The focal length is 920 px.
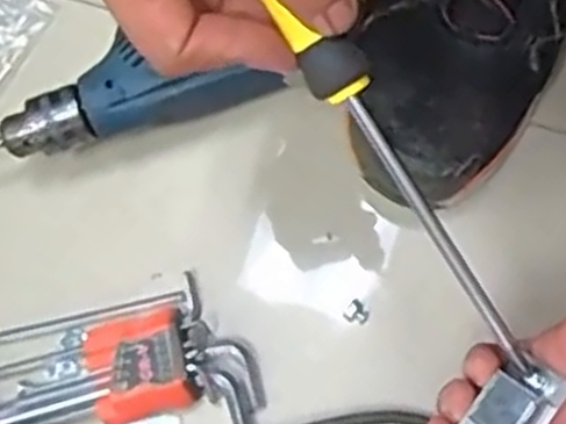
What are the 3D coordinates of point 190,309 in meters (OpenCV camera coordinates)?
(-0.050, 0.053, 0.509)

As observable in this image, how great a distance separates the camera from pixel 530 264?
0.507 meters

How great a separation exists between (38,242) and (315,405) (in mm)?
183

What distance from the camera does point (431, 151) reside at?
45.0cm

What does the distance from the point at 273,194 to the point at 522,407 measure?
22.2 cm

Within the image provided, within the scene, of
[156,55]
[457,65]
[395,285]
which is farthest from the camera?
[395,285]

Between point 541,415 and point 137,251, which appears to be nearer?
point 541,415

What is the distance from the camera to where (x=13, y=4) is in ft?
1.848

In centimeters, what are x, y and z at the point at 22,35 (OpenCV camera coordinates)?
(-15.2, -10.4, 55.4)

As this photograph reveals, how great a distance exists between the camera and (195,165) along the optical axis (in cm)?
53.0

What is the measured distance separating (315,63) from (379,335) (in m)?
0.222

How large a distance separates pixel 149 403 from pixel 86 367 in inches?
1.55

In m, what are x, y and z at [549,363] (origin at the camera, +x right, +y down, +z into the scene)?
(0.102, 0.058, 0.344)

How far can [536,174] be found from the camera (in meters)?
0.518

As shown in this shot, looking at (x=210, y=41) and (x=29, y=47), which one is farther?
(x=29, y=47)

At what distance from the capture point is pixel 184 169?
0.533 meters

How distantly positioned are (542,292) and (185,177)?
0.211 m

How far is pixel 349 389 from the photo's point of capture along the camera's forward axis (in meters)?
0.493

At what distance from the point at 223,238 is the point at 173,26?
0.237 m

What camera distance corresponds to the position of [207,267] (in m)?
0.515

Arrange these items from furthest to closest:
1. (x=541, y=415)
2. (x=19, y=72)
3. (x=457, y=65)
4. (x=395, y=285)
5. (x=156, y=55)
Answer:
(x=19, y=72) > (x=395, y=285) > (x=457, y=65) > (x=541, y=415) > (x=156, y=55)

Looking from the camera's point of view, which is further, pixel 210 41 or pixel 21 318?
pixel 21 318

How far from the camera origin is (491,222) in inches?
20.26
